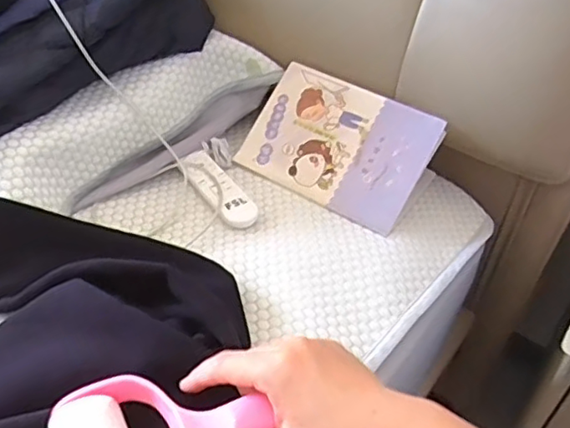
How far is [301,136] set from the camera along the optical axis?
26.73 inches

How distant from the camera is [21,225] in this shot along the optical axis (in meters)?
0.53

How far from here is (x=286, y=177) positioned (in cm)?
66.7

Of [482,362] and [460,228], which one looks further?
[482,362]

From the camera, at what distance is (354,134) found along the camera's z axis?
660 mm

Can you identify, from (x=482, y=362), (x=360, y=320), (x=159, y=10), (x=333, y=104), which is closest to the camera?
(x=360, y=320)

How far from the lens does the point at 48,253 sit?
528mm

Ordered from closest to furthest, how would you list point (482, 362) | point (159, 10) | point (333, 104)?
1. point (159, 10)
2. point (333, 104)
3. point (482, 362)

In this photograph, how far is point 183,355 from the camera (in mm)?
411

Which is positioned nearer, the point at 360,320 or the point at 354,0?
the point at 360,320

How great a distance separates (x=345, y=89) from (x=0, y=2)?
36.3 cm

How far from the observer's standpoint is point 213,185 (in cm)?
63.0

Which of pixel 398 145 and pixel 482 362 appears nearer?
pixel 398 145

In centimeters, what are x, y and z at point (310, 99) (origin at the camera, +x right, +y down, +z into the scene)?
(3.0, -13.3, 69.0)

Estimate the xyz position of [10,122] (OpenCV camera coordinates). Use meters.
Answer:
(-0.253, -0.084, 0.548)

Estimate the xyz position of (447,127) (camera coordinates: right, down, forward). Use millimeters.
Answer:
(177, -94, 646)

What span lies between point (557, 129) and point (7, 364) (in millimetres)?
534

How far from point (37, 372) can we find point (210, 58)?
40.7cm

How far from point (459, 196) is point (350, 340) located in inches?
10.69

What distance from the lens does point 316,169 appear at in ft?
2.17

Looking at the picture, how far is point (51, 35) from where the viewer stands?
0.55 meters

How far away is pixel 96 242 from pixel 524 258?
54.9cm

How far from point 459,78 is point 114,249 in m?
0.39
